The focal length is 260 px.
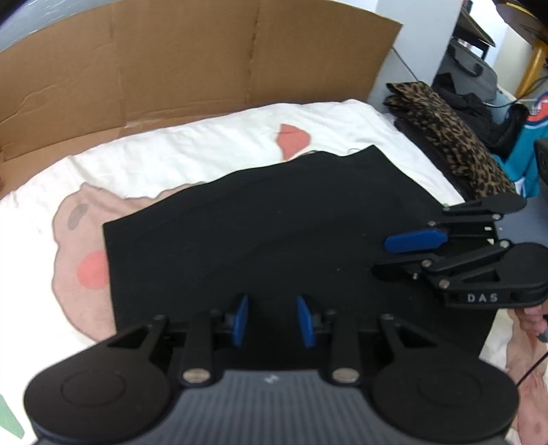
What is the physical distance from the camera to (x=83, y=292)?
16.4 cm

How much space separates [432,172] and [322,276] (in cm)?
28.8

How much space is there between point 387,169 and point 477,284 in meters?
0.206

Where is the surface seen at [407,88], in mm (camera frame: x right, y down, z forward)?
(261, -274, 374)

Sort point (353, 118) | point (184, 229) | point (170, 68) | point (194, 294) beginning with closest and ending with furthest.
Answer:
point (194, 294), point (184, 229), point (170, 68), point (353, 118)

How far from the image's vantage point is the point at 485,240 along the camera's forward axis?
143mm

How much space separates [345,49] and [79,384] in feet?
1.503

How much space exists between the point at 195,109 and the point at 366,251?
34.3cm

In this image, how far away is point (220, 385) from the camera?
50mm

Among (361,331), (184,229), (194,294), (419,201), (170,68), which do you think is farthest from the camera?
(170,68)

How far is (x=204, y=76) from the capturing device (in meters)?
0.327

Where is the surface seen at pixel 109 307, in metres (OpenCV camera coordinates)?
(-0.126, 0.059, 0.163)

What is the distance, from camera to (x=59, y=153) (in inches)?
12.01

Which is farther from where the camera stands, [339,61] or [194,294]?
[339,61]

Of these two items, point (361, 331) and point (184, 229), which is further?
point (184, 229)

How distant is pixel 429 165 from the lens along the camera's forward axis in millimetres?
331

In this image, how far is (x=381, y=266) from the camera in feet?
0.573

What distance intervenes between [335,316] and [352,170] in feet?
0.650

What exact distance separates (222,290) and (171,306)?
3.5cm

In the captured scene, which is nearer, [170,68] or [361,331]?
[361,331]

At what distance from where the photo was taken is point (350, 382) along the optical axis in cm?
5.1

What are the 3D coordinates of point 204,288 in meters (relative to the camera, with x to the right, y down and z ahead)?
(-0.044, 0.037, 0.163)

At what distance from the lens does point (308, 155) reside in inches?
9.74
